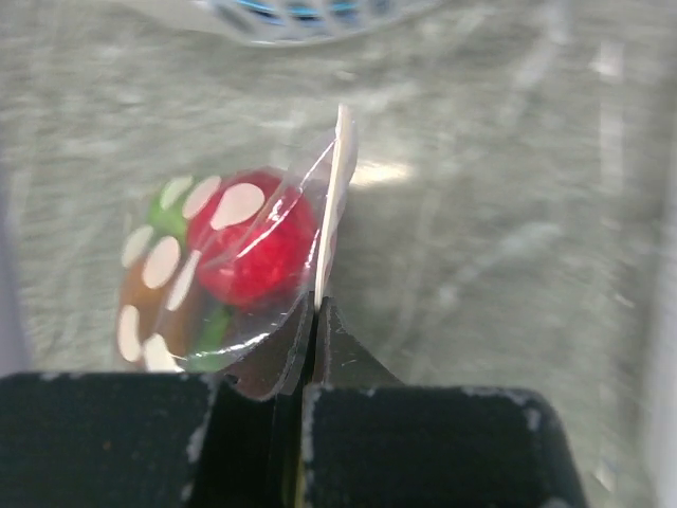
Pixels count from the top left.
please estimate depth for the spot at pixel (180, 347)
19.2 cm
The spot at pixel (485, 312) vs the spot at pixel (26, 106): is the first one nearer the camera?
yes
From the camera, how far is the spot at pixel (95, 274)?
37.0 cm
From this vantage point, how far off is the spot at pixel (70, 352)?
38.7 cm
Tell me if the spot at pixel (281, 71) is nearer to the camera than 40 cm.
yes
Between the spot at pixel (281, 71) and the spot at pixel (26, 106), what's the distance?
23.6 cm
